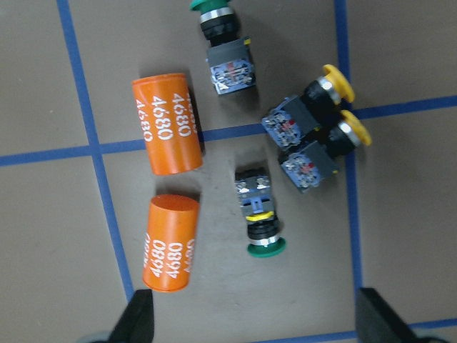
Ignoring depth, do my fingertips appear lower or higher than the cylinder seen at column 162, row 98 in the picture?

lower

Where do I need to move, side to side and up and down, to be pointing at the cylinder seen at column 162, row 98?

left by 66 millimeters, then up by 105 millimeters

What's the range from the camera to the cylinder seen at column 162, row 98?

around 260 millimeters

